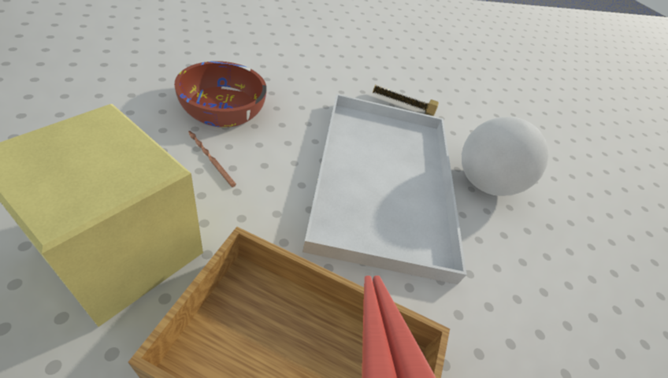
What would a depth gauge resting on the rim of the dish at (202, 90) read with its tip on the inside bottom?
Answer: 0.017 meters
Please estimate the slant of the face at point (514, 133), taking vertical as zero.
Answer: 67°
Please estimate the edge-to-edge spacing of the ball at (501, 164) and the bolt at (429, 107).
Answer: 0.049 meters
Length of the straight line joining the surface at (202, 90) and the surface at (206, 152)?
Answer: 0.067 meters
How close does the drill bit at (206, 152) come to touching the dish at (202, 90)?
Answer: 0.010 meters
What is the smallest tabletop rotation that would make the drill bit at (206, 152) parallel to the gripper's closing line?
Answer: 50°
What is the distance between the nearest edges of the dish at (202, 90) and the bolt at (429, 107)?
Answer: 0.092 meters
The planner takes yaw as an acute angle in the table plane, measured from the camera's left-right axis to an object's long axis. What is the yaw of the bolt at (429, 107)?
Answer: 18°
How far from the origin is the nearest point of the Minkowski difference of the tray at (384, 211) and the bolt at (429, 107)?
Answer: 0.010 meters
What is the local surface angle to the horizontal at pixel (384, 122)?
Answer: 0°
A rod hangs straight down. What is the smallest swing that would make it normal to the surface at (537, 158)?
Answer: 50°
